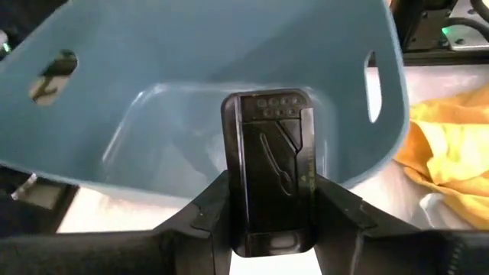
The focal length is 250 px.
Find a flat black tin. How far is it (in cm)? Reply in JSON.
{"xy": [269, 172], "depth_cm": 8.1}
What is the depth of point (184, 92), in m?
0.314
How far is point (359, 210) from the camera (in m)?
0.068
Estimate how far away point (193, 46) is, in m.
0.279
